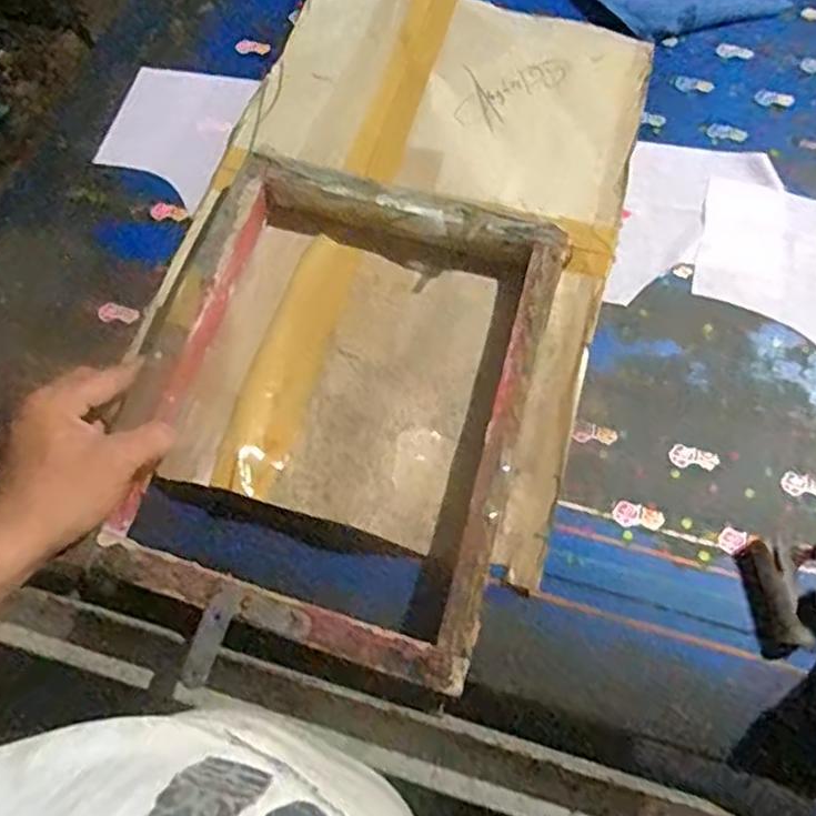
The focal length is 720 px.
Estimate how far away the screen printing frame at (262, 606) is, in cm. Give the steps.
Edges: (432, 195), (282, 638)
Actual span ≈ 33.9 cm
Apparent span = √((432 - 282)² + (638 - 195)²) = 468 px
Distance = focal length × actual span / apparent span = 720 × 33.9 / 468 = 52.2 cm
